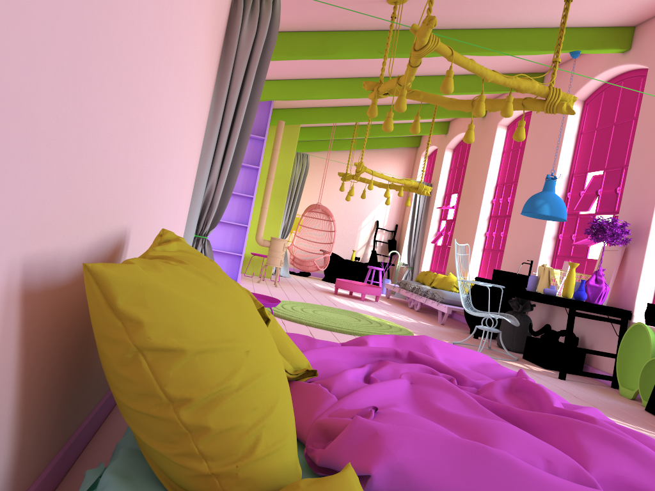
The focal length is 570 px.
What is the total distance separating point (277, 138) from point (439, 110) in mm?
3159

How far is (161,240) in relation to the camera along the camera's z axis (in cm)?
192

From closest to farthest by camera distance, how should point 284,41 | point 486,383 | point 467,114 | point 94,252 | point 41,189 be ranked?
point 41,189 → point 94,252 → point 486,383 → point 284,41 → point 467,114

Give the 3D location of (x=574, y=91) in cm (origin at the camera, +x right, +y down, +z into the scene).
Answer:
(340, -221, 779)

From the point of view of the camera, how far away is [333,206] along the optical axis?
577 inches

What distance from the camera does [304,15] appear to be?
18.6 feet

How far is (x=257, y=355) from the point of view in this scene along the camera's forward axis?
144 centimetres

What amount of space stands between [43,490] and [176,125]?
1796 mm

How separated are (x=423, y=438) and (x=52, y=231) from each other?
3.58 feet

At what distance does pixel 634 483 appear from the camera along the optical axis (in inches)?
70.4

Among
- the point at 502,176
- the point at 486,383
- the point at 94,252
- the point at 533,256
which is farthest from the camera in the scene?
the point at 502,176

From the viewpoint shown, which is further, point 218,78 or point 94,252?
point 218,78

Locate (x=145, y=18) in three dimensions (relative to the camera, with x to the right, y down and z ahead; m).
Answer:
(-0.56, -0.72, 1.75)

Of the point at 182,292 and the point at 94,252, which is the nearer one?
the point at 182,292

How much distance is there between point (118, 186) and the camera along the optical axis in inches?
71.6

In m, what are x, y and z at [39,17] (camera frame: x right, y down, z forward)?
(-0.50, -0.41, 0.99)

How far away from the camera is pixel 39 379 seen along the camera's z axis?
1.39m

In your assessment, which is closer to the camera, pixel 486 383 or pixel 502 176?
pixel 486 383

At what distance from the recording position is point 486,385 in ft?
7.93

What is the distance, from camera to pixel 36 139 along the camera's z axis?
3.53 feet

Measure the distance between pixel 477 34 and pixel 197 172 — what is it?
3.92 metres

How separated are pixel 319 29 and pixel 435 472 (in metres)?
5.49

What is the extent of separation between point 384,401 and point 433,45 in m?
2.93
